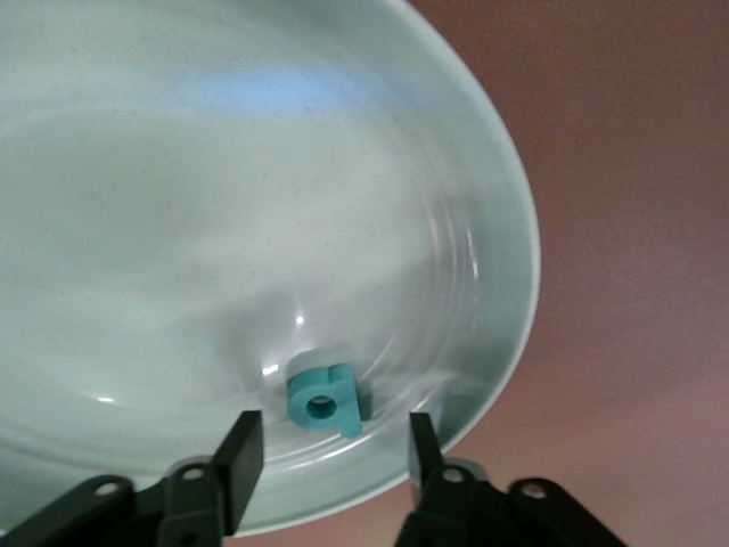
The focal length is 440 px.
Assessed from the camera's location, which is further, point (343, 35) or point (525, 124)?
point (525, 124)

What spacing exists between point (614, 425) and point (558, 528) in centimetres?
14.6

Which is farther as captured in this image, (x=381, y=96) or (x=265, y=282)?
(x=265, y=282)

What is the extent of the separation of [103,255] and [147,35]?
58 mm

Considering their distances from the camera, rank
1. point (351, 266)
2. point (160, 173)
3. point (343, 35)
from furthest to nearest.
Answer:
point (351, 266)
point (160, 173)
point (343, 35)

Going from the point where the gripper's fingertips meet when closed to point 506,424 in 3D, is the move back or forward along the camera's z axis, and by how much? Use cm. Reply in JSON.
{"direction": "forward", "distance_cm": 3.6}

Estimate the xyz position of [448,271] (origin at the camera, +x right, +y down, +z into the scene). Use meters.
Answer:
(0.023, -0.001, 0.127)

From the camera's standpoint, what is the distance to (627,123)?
115mm

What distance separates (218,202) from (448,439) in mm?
104

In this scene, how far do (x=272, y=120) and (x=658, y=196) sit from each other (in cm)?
11.4

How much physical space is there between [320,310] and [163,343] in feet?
0.165

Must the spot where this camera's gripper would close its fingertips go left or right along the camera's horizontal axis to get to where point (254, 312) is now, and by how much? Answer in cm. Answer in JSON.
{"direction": "left", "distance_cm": 2.4}

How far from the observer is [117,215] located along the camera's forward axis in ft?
0.359

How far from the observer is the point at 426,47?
82mm

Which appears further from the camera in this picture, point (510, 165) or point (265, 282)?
point (265, 282)

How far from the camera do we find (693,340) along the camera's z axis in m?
0.178

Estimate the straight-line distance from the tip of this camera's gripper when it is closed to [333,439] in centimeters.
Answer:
1.0

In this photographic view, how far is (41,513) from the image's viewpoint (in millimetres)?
99

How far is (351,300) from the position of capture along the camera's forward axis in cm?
13.5

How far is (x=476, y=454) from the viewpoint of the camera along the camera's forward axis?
0.697 ft

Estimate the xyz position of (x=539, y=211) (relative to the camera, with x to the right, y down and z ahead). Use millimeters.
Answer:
(50, -19, 129)

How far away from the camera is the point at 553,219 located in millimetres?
131

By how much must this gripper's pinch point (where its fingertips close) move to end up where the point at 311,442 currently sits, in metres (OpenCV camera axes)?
(-0.011, 0.006, 0.010)

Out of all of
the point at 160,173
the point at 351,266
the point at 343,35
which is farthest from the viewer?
the point at 351,266

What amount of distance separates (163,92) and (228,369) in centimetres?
8.9

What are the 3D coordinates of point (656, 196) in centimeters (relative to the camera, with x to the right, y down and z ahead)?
(8.7, -2.4, 13.1)

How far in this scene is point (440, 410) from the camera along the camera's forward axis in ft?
0.485
